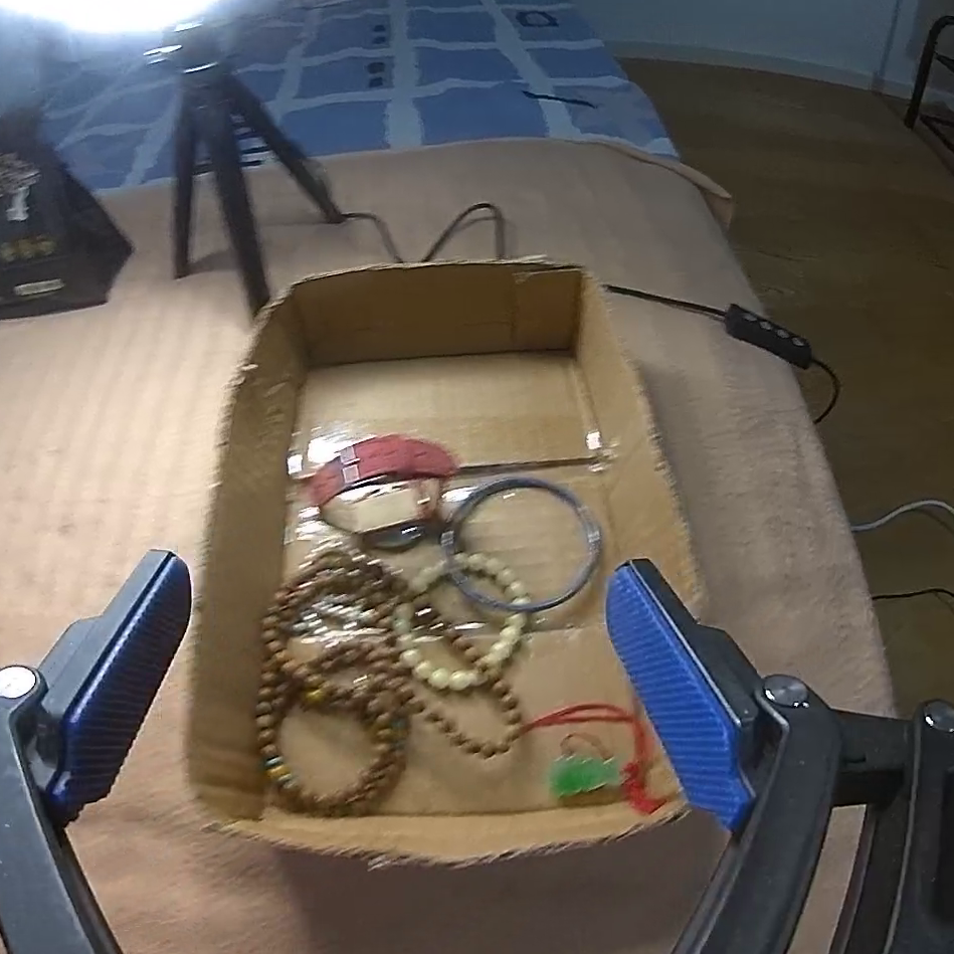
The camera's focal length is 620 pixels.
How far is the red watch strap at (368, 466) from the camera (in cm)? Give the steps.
True span ≈ 5.9 cm
Edges: (310, 479), (446, 450)
Span in pixels = √((446 - 310)² + (479 - 450)²) = 139 px
Distance from the camera = focal length · true span / span in pixels = 620 · 5.9 / 139 = 26.3 cm
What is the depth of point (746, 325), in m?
0.35
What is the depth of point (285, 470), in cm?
31.0
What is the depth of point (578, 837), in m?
0.15
